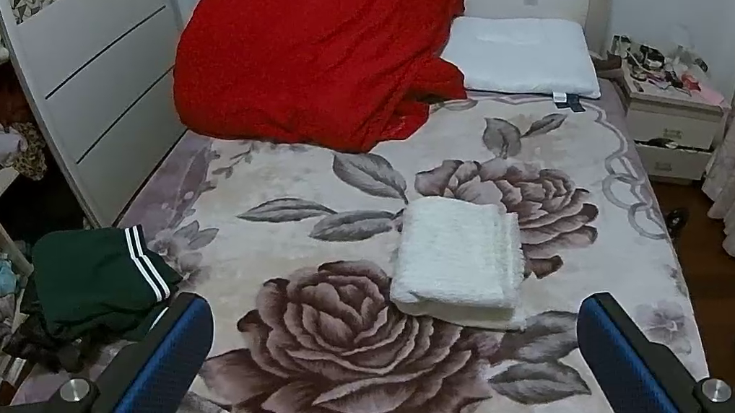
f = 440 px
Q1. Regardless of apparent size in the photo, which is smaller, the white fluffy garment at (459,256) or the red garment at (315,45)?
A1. the white fluffy garment

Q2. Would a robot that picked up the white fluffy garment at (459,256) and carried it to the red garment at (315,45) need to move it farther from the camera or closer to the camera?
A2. farther

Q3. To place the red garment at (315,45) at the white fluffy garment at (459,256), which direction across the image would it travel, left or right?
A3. right

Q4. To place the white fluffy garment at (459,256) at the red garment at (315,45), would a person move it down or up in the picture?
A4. up

